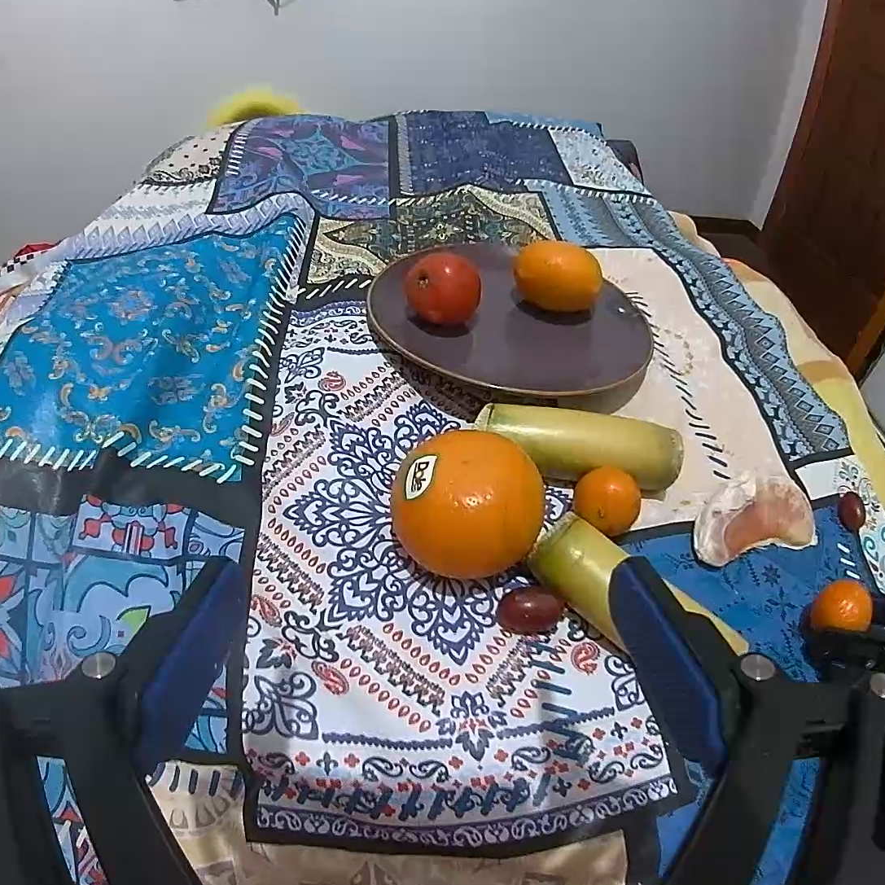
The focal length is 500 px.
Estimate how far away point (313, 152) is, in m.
0.512
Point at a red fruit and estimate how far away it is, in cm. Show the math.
Location: (443, 288)
Edges: (402, 289), (481, 289)
Span in the image = 481 - 402 = 79 px
Actual span ≈ 5.0 cm
Distance = focal length * actual span / span in the image = 500 * 5.0 / 79 = 31.6 cm
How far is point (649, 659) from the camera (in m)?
0.088
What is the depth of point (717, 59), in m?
1.216
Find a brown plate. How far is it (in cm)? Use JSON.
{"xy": [509, 365], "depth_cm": 30.1}
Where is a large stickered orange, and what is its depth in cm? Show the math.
Location: (466, 503)
Edges: (391, 505), (545, 505)
Span in the image = 545 - 391 = 154 px
Actual span ≈ 6.4 cm
Distance = focal length * actual span / span in the image = 500 * 6.4 / 154 = 20.8 cm
